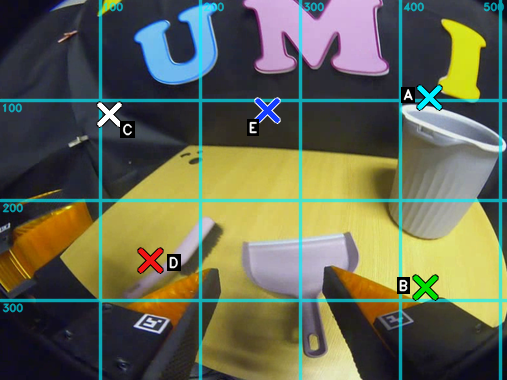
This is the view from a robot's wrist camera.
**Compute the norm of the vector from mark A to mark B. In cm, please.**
47.1

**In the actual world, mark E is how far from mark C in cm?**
61.3

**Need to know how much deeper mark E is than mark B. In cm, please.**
30.6

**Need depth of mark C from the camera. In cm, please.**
60.5

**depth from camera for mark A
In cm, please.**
31.3

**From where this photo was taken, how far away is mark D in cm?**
33.8

